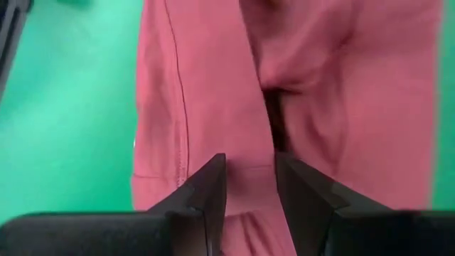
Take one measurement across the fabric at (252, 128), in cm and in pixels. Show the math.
True span ≈ 16.5 cm
Opposite edges: (138, 128), (434, 128)
Span in pixels = 434 - 138 = 296 px
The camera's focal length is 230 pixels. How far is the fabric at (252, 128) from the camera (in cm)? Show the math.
Distance = focal length * true span / span in pixels = 230 * 16.5 / 296 = 12.8 cm
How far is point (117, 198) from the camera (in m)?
0.187
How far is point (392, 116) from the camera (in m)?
0.123
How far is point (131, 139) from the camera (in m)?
0.175
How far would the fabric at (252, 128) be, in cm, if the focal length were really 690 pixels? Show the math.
Distance = focal length * true span / span in pixels = 690 * 16.5 / 296 = 38.5 cm
